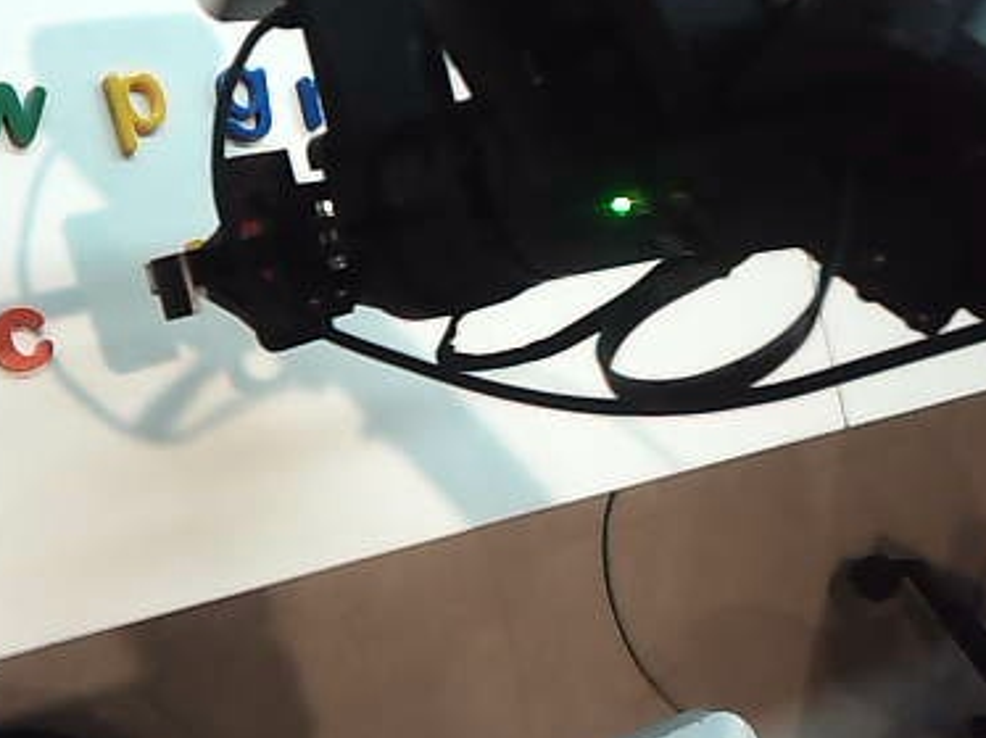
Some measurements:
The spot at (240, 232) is 14.7 centimetres above the table.
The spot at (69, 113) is 0.0 centimetres above the table.
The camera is 44.6 centimetres above the table.
